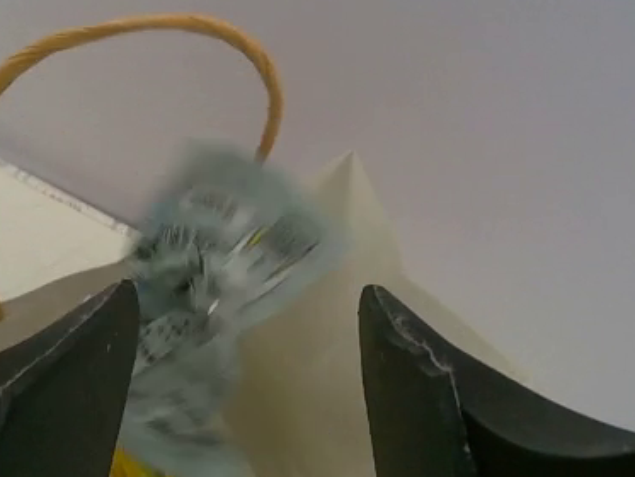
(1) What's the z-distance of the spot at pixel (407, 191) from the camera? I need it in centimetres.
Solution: 40.3cm
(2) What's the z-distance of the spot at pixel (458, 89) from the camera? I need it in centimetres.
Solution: 33.9cm
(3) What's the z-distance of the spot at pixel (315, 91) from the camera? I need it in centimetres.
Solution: 36.6cm
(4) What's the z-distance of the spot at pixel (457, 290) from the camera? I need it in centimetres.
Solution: 45.8cm
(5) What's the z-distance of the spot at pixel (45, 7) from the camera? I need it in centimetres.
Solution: 37.5cm
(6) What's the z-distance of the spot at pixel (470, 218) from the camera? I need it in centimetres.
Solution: 40.5cm
